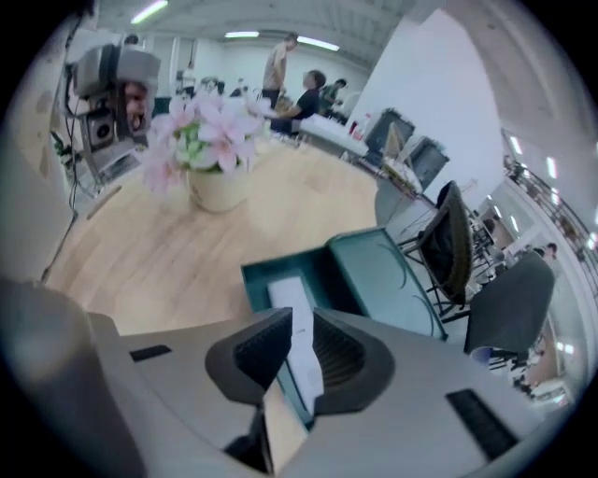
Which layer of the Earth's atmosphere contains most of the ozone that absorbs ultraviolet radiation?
The stratosphere contains most of the ozone that absorbs ultraviolet radiation.

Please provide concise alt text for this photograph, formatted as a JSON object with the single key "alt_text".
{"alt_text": "Wide-angle view from a robotic gripper over a wooden table with pink flowers in a pot and a green box, with people in the room beyond."}

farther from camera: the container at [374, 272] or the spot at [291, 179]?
spot at [291, 179]

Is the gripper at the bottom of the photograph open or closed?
The gripper is nearly closed, with only a narrow gap between its fingers.

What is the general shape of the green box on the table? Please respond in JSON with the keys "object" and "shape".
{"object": "green box", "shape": "rectangular"}

